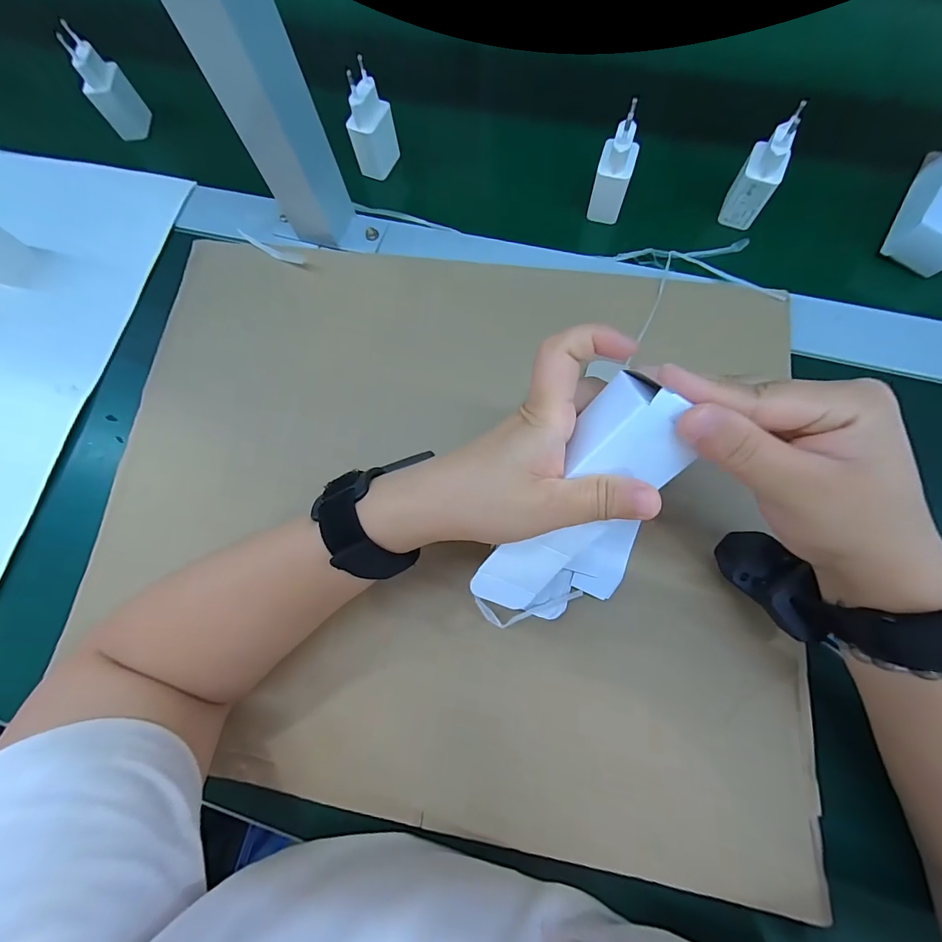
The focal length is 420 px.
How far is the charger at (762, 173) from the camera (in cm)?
33.4
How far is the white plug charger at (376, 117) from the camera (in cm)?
37.1
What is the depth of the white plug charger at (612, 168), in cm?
34.2
